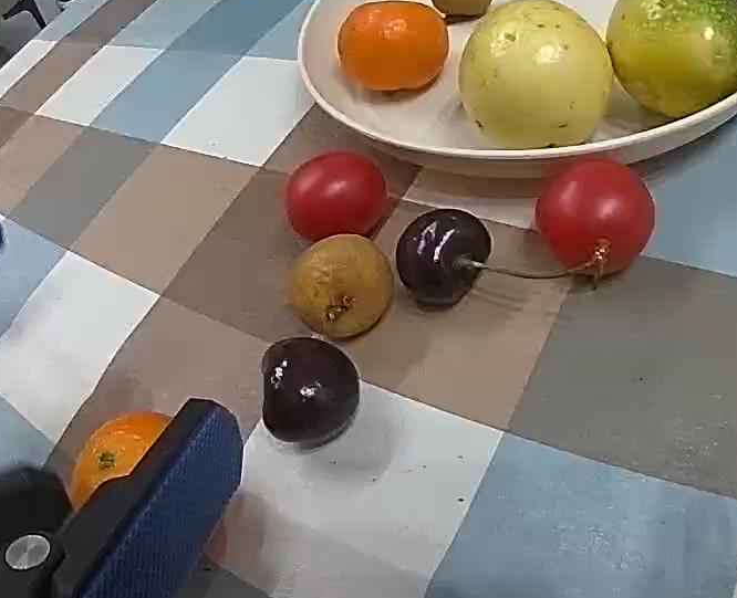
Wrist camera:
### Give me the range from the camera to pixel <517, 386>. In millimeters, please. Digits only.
185

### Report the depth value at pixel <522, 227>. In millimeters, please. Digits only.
217

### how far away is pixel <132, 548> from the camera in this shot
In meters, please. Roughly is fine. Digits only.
0.08

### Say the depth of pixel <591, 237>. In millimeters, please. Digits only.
180

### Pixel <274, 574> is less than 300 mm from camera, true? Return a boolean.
true

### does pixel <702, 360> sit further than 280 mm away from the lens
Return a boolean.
false

